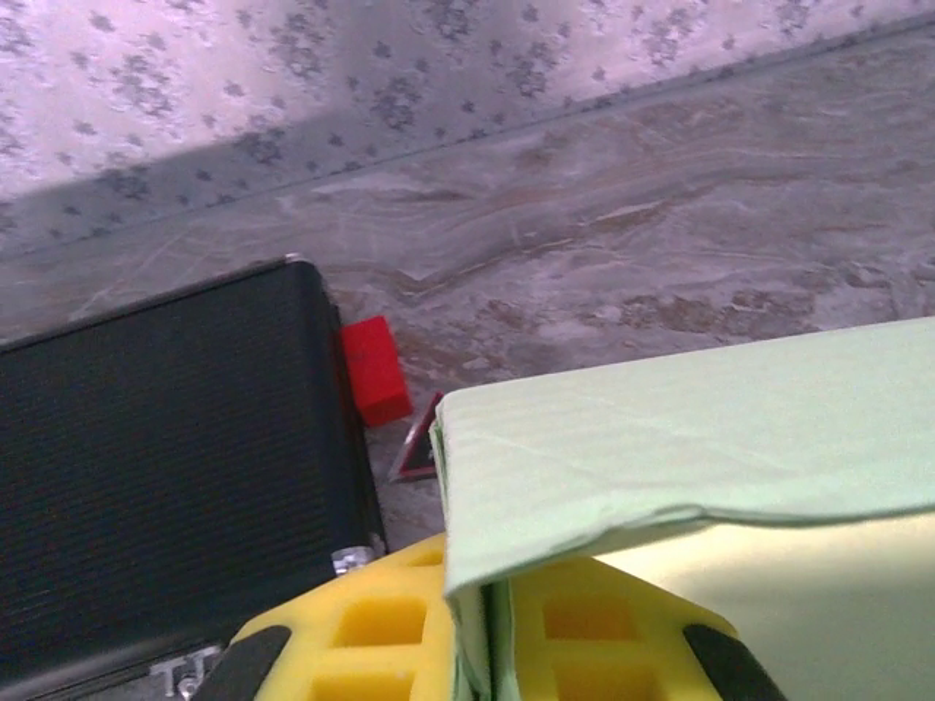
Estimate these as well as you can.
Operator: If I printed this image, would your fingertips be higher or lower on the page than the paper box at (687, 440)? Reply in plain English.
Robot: In the image, the fingertips appear lower than the paper box at (687, 440).
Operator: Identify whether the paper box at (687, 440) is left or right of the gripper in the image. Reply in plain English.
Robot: Right, no doubt.
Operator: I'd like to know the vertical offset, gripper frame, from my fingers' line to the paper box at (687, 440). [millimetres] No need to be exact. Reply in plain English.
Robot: 33 millimetres up in the tool frame.
